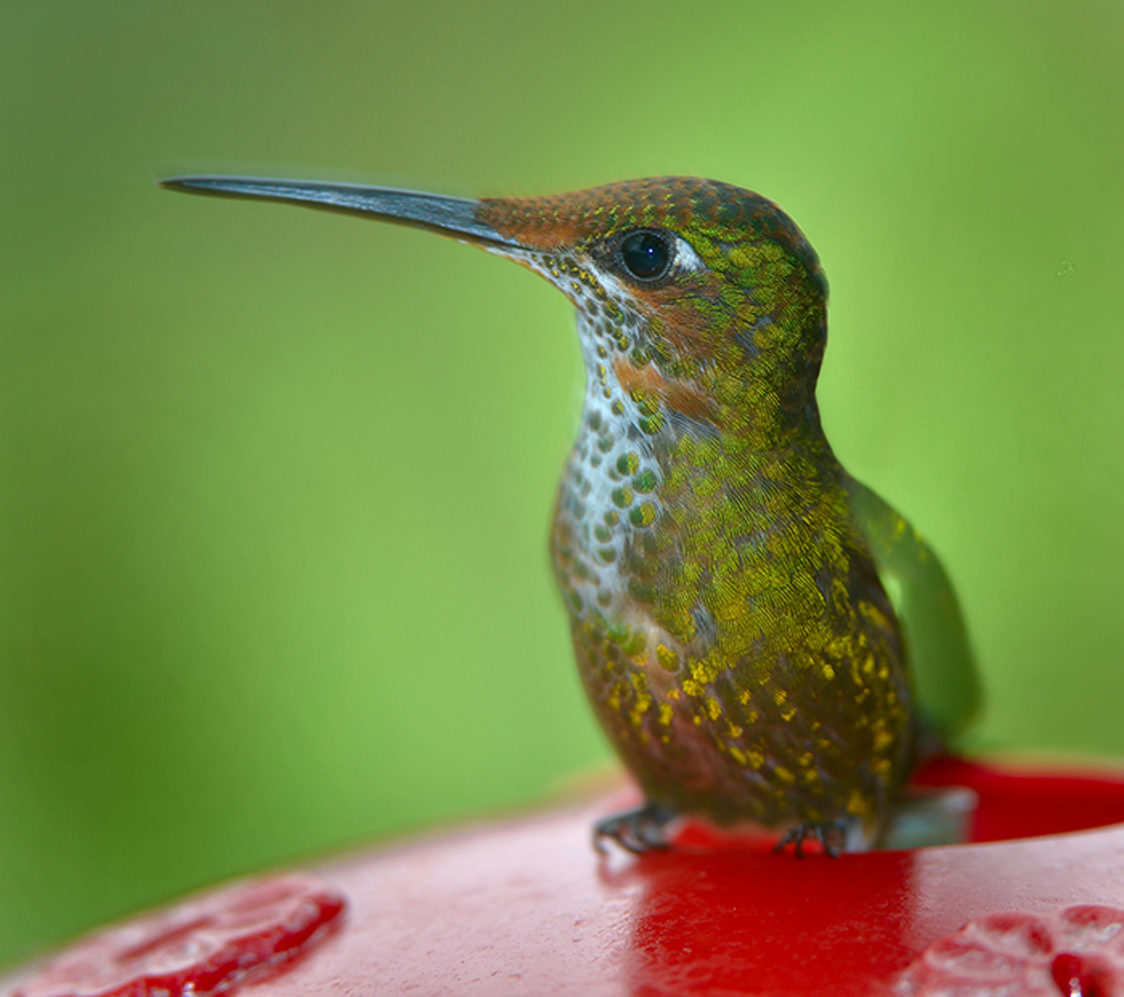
Let's figure out how wide the hummingbird is. Give it in metres. about 0.022 m
The hummingbird — depth (metres)? about 0.125 m
